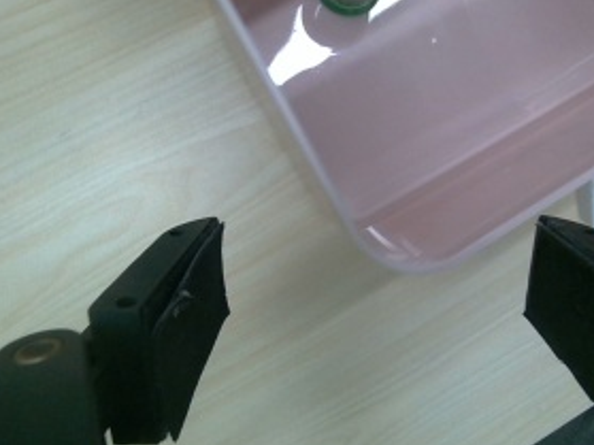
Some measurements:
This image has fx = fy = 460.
> Estimate the real-world distance between the point at (71, 158) and the point at (20, 286).
73 mm
> If I'm looking through this camera, how far away is the pink floor @ (477, 79)?
262 mm
> distance camera the point at (26, 250)
253 mm
> How far off is the point at (69, 237) from whoever took this picture?
254 mm
> What's the range from the camera to the point at (71, 158)?
250 mm
